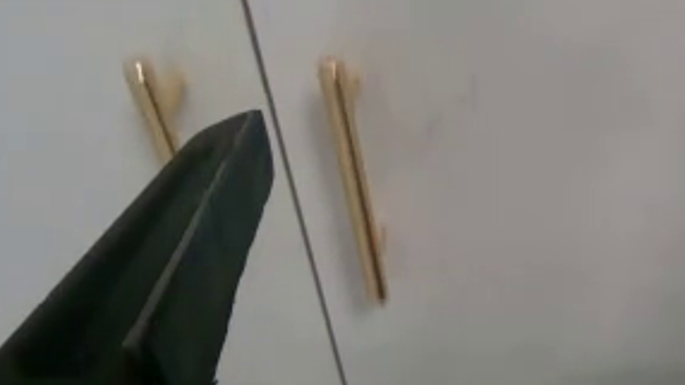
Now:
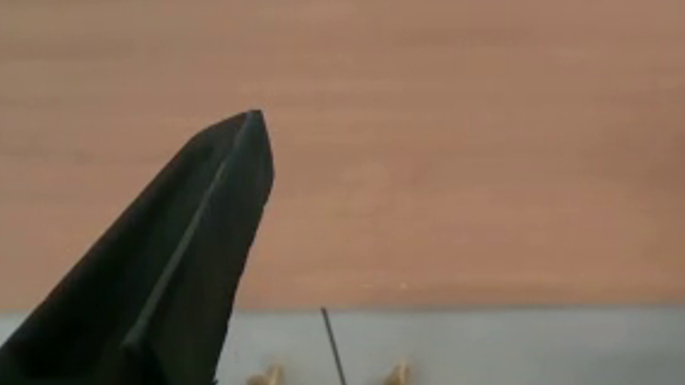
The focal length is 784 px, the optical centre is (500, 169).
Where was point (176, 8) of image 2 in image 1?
out of view
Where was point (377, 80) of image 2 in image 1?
out of view
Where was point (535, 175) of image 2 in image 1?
out of view
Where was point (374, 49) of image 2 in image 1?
out of view
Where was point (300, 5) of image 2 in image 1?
out of view
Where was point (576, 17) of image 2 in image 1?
out of view
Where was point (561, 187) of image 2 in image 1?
out of view
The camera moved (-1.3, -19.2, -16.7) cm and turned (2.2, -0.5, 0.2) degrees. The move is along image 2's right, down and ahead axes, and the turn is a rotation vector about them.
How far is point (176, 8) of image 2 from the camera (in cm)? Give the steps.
Same point in image 1: out of view, so can't triangulate
Estimated depth ≈ 66.3 cm
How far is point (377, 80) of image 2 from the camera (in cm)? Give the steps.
Same point in image 1: out of view, so can't triangulate
Estimated depth ≈ 57.1 cm
